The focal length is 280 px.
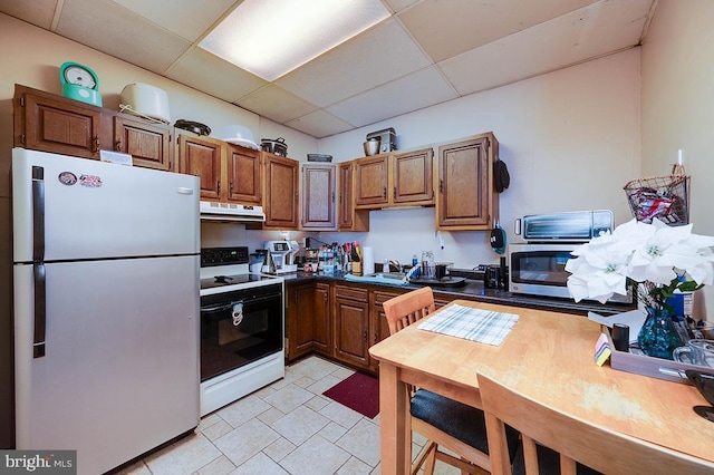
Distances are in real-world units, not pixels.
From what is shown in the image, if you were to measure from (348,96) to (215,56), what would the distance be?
1.13 metres

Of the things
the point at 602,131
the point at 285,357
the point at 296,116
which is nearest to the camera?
the point at 602,131

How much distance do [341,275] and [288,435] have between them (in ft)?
4.62

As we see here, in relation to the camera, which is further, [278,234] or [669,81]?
[278,234]

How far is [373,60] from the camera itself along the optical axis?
6.98 feet

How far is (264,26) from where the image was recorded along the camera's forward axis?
180cm

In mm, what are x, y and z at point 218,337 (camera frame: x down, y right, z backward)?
(729, -1014, -2041)

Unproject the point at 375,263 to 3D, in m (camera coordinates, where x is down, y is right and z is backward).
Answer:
(0.30, 0.21, -3.16)

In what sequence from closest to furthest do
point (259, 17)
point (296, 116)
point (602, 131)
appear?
1. point (259, 17)
2. point (602, 131)
3. point (296, 116)

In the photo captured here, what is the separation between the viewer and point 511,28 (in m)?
1.80

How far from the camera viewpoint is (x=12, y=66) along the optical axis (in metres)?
1.77

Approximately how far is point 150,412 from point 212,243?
4.54 ft

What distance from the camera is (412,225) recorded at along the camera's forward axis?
9.74 ft

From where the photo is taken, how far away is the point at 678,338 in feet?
2.81

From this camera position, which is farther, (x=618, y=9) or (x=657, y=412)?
(x=618, y=9)

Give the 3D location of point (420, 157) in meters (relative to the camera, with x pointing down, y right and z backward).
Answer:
(-0.74, 0.58, -2.58)

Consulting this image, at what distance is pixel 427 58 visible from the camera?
211cm

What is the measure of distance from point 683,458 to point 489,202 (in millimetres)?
2012

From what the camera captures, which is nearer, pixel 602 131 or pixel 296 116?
pixel 602 131

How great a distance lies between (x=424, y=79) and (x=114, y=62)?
96.1 inches

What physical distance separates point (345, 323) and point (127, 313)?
1.66 metres

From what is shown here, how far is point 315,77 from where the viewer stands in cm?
236

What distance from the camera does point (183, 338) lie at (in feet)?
5.78
